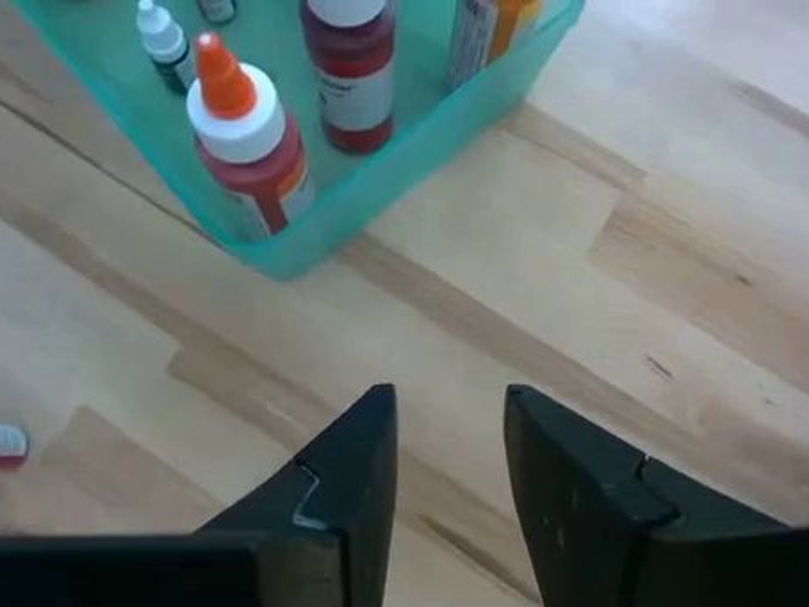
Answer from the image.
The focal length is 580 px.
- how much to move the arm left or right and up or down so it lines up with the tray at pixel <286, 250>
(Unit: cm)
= left by 5.6; up by 0.4
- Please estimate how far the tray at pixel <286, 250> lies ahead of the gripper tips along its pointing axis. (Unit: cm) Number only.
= 11.4
